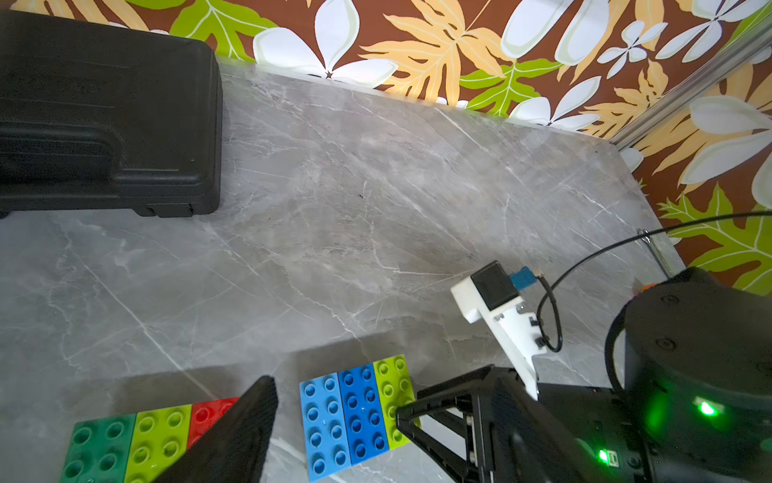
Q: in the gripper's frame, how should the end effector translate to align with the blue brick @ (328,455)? 4.2 centimeters left, 14.0 centimeters down
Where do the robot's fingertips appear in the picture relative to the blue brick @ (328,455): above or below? above
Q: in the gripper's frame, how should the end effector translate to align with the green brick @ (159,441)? 15.0 centimeters left, 10.6 centimeters down
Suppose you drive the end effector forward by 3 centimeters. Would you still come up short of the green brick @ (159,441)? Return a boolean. true
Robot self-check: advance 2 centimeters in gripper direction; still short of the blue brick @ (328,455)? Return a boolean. true
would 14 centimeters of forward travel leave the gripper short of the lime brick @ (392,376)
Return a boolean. false
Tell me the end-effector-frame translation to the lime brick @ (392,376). 0.7 centimeters right, 12.4 centimeters down, 10.2 centimeters forward
